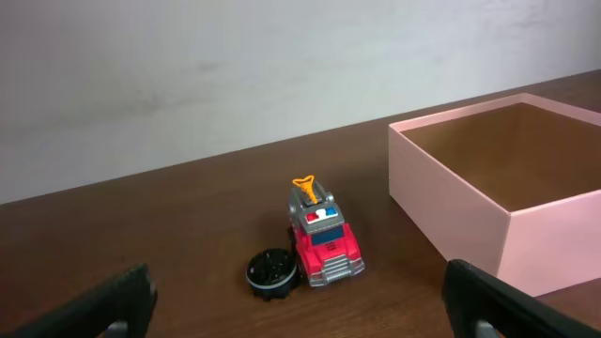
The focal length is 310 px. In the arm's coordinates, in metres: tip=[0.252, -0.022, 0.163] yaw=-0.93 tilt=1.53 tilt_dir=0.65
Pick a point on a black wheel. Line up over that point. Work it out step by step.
Black wheel: at (272, 271)
Spot straight below the gripper: below the picture
Error right in the picture: about -0.053 m
Error up in the picture: about 0.149 m
Picture right, in the arm's axes = (cos(yaw), sin(yaw)) = (cos(-0.93), sin(-0.93)) = (0.598, -0.802)
Picture up, in the arm's axes = (-sin(yaw), cos(yaw)) = (0.802, 0.598)
Move = error right * picture right + error up * picture up = -0.053 * (0.598, -0.802) + 0.149 * (0.802, 0.598) = (0.088, 0.132) m
New position = tip + move = (0.252, -0.022) + (0.088, 0.132) = (0.340, 0.110) m
Length of the move = sqrt(0.088^2 + 0.132^2) = 0.159 m
Lined up to begin with (within 0.02 m)? 0.159 >= 0.02, so no
